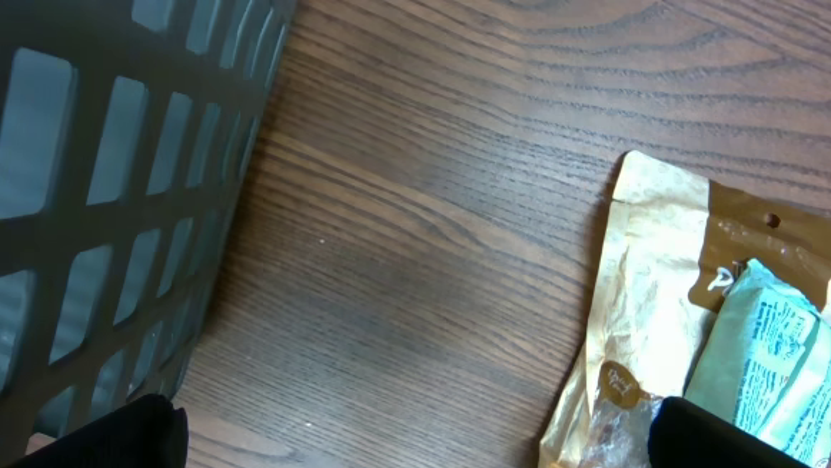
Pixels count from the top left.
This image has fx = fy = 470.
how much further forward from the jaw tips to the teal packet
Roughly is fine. 8 cm
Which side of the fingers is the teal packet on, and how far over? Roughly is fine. right 16 cm
